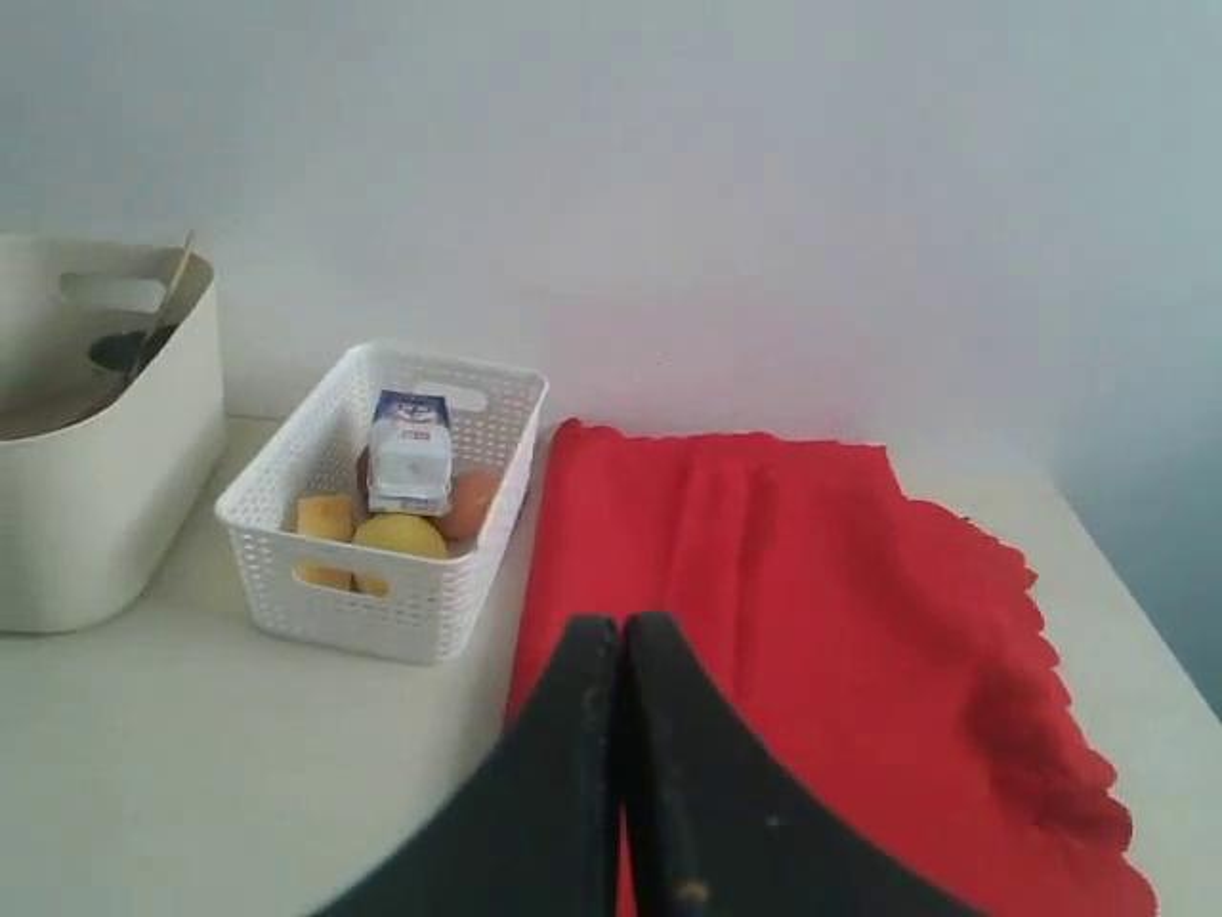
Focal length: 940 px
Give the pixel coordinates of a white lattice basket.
(380, 554)
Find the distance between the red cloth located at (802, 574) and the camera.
0.624m
